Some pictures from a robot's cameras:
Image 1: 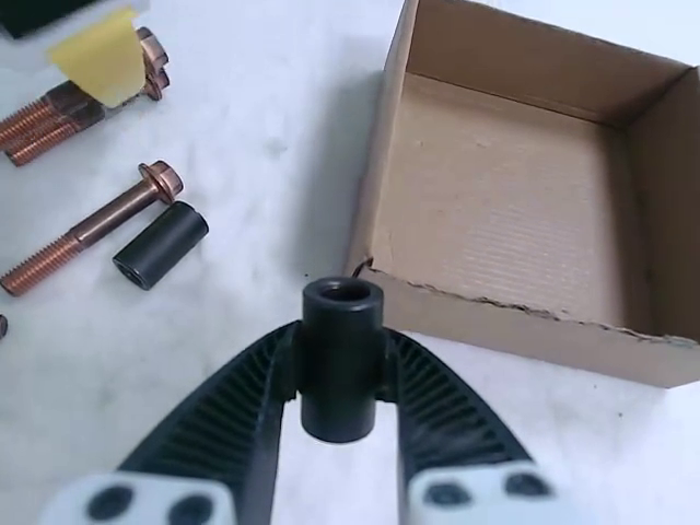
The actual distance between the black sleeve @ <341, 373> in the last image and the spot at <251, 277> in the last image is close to 99 millimetres.
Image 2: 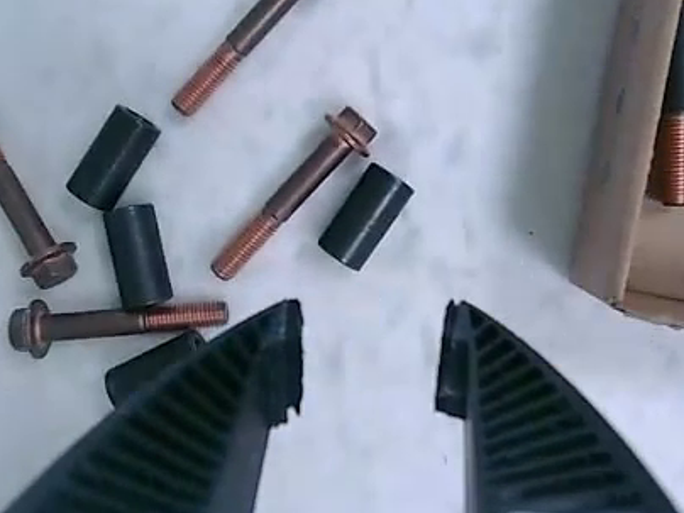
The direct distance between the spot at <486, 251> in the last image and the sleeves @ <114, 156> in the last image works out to 132 millimetres.
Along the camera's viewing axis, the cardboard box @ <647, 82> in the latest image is 212 millimetres out.
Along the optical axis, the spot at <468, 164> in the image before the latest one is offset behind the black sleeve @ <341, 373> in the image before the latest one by 139 millimetres.
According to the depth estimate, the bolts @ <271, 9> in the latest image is 254 millimetres from the camera.
